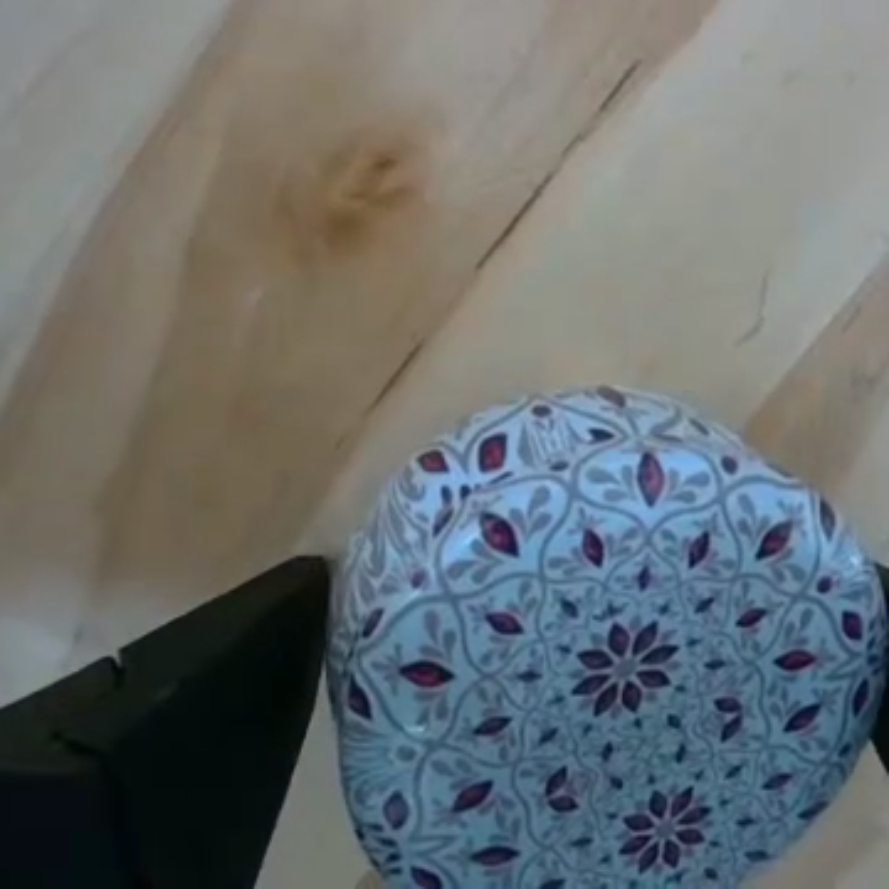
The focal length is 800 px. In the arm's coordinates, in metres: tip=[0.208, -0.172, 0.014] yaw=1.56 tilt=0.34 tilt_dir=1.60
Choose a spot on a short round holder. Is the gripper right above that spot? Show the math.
Short round holder: pixel (616, 645)
Where the gripper would land: (584, 591)
Offset right in the image ≈ -0.009 m (measured parallel to the ground, though from here the point appears right of the landing spot)
Offset up in the image ≈ 0.009 m (measured parallel to the ground, though from here the point appears below the landing spot)
Image right, in the arm's axes = (cos(yaw), sin(yaw)) = (cos(1.56), sin(1.56)) = (0.011, 1.000)
Image up, in the arm's axes = (-sin(yaw), cos(yaw)) = (-1.000, 0.011)
Move = offset right × image right + offset up × image up = -0.009 × (0.011, 1.000) + 0.009 × (-1.000, 0.011) = (-0.009, -0.009) m
New position = tip + move = (0.208, -0.172) + (-0.009, -0.009) = (0.199, -0.181) m
Distance to move = √((-0.009)² + (-0.009)²) = 0.013 m
Lined up (within 0.02 m)? 0.013 < 0.02, so yes
